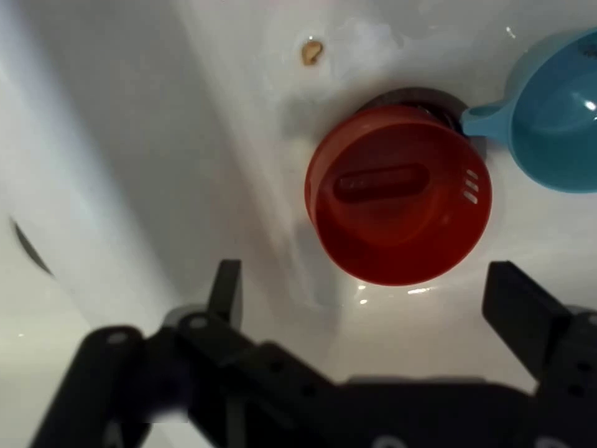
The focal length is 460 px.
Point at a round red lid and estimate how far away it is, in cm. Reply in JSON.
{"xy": [398, 206], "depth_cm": 35.9}
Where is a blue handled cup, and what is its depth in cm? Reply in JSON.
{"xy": [596, 112], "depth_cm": 30.0}
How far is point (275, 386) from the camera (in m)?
0.09
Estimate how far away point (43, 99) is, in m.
0.18
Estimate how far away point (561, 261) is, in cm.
36.8
